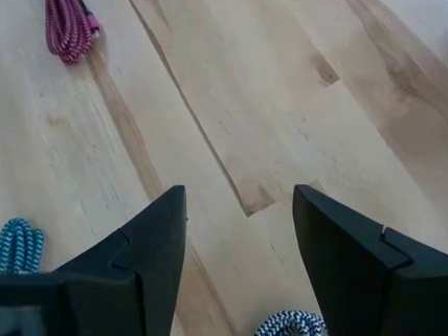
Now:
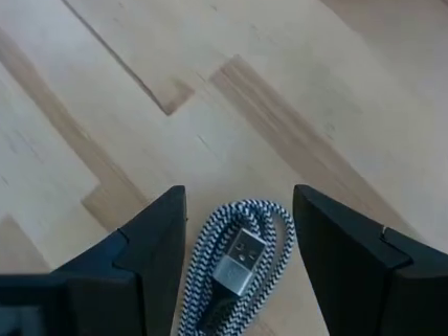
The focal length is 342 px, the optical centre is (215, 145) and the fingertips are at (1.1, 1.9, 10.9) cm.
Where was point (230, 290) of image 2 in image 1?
out of view
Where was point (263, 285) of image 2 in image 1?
out of view
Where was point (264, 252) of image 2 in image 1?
out of view
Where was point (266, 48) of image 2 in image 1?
[341, 181]
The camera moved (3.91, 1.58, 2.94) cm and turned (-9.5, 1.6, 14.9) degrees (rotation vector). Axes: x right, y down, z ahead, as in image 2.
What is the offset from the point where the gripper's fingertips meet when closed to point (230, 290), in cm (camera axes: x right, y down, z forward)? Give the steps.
Same point in image 1: out of view, so can't triangulate
Depth ≈ 13.7 cm
Right of the camera = (x - centre x) · depth / focal length = (230 - 215) · 13.7 / 342 = 0.6 cm
Down from the camera = (y - centre y) · depth / focal length = (290 - 145) · 13.7 / 342 = 5.8 cm
Offset = (right, down, depth) - fingertips = (0.6, 5.8, 13.7) - (1.1, 1.9, 10.9) = (-0.5, 3.9, 2.8) cm
Between the fingers? no
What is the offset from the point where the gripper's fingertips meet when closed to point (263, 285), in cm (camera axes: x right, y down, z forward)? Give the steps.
Same point in image 1: out of view, so can't triangulate
Depth ≈ 14.1 cm
Right of the camera = (x - centre x) · depth / focal length = (263 - 215) · 14.1 / 342 = 2.0 cm
Down from the camera = (y - centre y) · depth / focal length = (285 - 145) · 14.1 / 342 = 5.8 cm
Offset = (right, down, depth) - fingertips = (2.0, 5.8, 14.1) - (1.1, 1.9, 10.9) = (0.9, 3.9, 3.2) cm
Between the fingers? no
